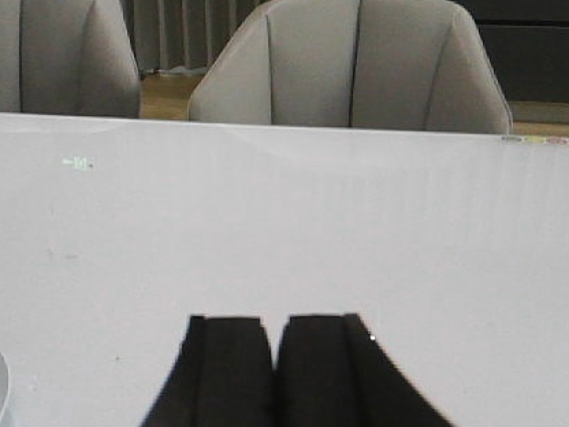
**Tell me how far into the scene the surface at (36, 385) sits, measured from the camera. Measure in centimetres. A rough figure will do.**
44 centimetres

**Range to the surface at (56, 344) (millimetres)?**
477 millimetres

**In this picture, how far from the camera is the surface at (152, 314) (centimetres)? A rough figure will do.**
51 centimetres

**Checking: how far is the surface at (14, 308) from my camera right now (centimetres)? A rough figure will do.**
51 centimetres

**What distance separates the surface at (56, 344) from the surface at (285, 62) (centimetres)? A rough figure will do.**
71 centimetres

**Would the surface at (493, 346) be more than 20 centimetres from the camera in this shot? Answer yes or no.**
Yes

